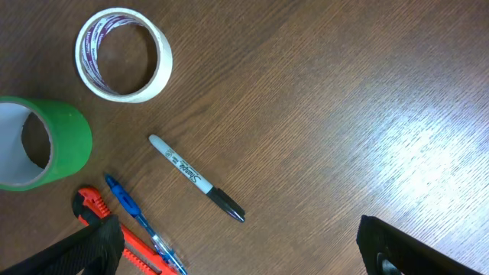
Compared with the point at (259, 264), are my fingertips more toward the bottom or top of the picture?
top
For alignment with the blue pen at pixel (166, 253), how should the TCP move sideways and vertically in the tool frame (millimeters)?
86 left, 165 down
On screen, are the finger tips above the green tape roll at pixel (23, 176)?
no
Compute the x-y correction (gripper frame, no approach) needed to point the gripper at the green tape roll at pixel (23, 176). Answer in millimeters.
227 left, 71 down
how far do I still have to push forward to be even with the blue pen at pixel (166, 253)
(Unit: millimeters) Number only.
127
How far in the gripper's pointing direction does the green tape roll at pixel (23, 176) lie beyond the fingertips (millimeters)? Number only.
140
